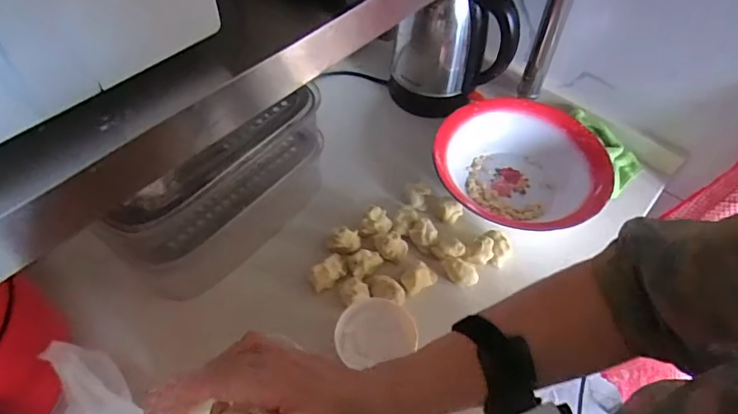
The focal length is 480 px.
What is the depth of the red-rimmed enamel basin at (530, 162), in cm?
73.8
